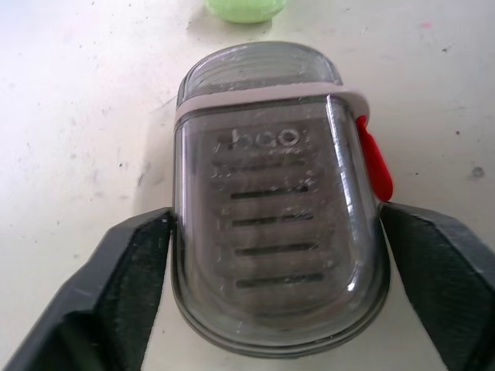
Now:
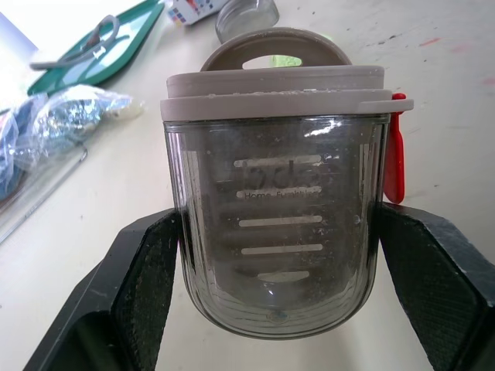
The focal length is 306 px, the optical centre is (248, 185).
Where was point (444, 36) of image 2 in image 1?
out of view
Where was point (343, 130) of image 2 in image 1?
moved
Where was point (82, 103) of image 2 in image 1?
out of view
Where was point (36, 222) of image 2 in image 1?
out of view
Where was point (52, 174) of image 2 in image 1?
out of view
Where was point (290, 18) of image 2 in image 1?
out of view
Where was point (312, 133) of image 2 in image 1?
moved
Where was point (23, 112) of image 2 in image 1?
out of view
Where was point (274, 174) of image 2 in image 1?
moved
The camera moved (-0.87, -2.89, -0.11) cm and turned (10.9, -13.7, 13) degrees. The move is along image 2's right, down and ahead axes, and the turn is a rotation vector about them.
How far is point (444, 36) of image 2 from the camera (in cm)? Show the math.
Same point in image 1: out of view, so can't triangulate
Estimated depth ≈ 19.2 cm
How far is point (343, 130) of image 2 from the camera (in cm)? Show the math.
Same point in image 1: it moved, so can't triangulate
Estimated depth ≈ 8.2 cm
